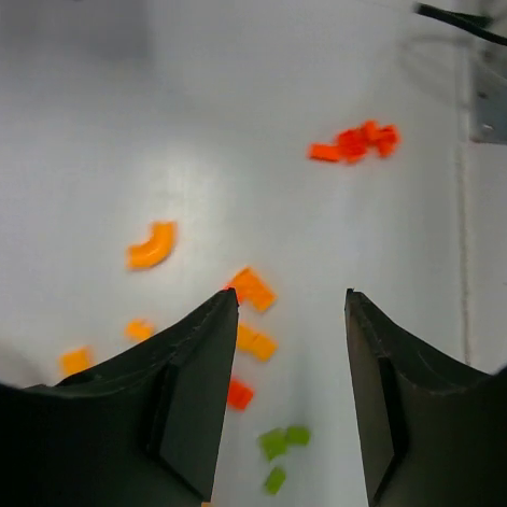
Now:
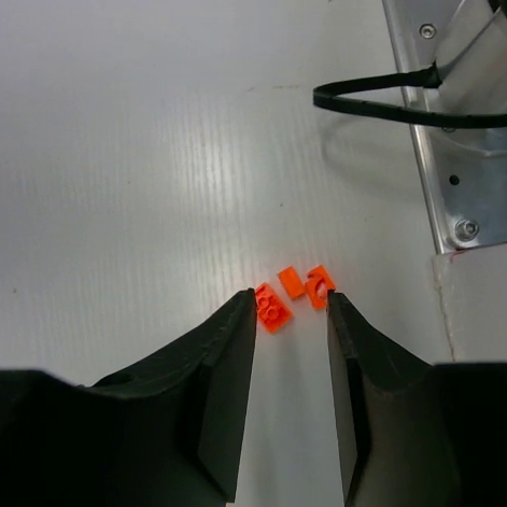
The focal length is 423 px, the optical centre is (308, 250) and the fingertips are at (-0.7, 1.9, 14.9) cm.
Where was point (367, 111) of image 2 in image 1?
[449, 18]
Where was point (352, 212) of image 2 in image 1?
[412, 101]
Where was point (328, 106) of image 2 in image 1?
[422, 12]
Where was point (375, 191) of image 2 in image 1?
[429, 90]
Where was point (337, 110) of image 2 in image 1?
[428, 16]
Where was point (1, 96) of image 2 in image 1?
out of view
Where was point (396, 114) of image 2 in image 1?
[466, 25]
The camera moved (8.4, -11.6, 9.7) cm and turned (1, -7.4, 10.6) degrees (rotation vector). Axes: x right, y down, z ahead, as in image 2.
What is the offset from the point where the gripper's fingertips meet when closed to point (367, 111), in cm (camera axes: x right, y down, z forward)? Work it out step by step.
Match in image 1: (449, 18)
Lens distortion: small
Corrected for the turn = (449, 18) rotated by (-1, 7.4, -10.6) degrees = (463, -11)
Parallax in y = -11 − 111 = -122 px
Pixels from centre = -11 − 250 = -261 px
Depth = (focal length × move down − pixels from centre × move ahead) ÷ parallax = (423 × (-11.6) − (-261) × 9.7) ÷ (-122) = (-4906.8 − (-2531.7)) ÷ (-122) = -2375.1 ÷ (-122) = 19.5 cm
Right of the camera = (x − centre x) × depth ÷ focal length = (367 − 308) × 19.5 ÷ 423 = 2.7 cm
Down from the camera = (y − centre y) × depth ÷ focal length = (111 − 250) × 19.5 ÷ 423 = -6.4 cm
From the fingertips = (right, down, depth) − fingertips = (2.7, -6.4, 19.5) − (-0.7, 1.9, 14.9) = (3.4, -8.3, 4.6) cm
Is that point where the fingertips would close? no
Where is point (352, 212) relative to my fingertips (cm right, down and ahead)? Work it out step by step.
Match in image 1: (412, 101)
Lens distortion: small
Corrected for the turn = (412, 101) rotated by (-1, 7.4, -10.6) degrees = (441, 82)
Parallax in y = 82 − 212 = -130 px
Pixels from centre = 82 − 250 = -168 px
Depth = (focal length × move down − pixels from centre × move ahead) ÷ parallax = (423 × (-11.6) − (-168) × 9.7) ÷ (-130) = (-4906.8 − (-1629.6)) ÷ (-130) = -3277.2 ÷ (-130) = 25.2 cm
Right of the camera = (x − centre x) × depth ÷ focal length = (352 − 308) × 25.2 ÷ 423 = 2.6 cm
Down from the camera = (y − centre y) × depth ÷ focal length = (212 − 250) × 25.2 ÷ 423 = -2.3 cm
From the fingertips = (right, down, depth) − fingertips = (2.6, -2.3, 25.2) − (-0.7, 1.9, 14.9) = (3.3, -4.2, 10.3) cm
Is that point where the fingertips would close? no
